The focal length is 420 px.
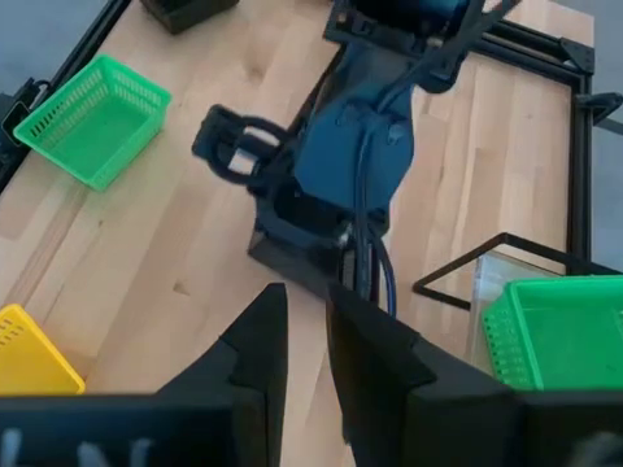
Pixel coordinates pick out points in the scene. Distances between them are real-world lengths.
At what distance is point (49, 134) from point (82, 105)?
5.8 cm

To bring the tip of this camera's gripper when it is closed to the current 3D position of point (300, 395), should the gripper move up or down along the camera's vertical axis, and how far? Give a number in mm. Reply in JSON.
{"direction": "down", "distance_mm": 158}

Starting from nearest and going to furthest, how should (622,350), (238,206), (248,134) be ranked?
1. (248,134)
2. (622,350)
3. (238,206)

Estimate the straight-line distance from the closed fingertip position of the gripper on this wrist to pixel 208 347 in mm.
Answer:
385

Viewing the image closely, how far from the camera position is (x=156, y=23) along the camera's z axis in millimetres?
617

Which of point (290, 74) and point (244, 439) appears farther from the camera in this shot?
point (290, 74)

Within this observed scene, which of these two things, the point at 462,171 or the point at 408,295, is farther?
the point at 462,171

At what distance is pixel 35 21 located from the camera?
4.907 feet

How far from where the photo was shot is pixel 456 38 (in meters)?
0.238

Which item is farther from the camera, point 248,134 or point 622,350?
point 622,350

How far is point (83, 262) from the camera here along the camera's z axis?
0.467 meters

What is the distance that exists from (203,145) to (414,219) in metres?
0.355

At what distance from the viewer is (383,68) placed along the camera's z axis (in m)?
0.223

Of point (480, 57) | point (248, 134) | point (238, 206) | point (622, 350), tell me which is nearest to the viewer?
point (248, 134)

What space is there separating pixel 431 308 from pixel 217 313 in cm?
26.3

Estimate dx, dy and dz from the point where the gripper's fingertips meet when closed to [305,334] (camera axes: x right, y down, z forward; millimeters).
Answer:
(-8, 97, 378)

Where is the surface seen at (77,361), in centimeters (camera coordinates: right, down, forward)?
(-25.0, 13.7, 42.6)

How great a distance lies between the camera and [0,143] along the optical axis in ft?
1.577

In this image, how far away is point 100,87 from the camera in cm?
53.2

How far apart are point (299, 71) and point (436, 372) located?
63.5 cm

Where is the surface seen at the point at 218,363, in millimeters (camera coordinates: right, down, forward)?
(-14, 20, 63)

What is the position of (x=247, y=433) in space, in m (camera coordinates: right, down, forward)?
(-0.007, 0.021, 0.043)

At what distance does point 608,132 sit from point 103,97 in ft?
6.447

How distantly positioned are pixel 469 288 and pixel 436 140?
8.84 inches

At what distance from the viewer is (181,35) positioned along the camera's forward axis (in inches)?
24.37

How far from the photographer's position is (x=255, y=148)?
321 millimetres

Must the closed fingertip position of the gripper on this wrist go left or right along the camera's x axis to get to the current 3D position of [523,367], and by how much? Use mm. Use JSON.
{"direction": "right", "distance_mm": 154}
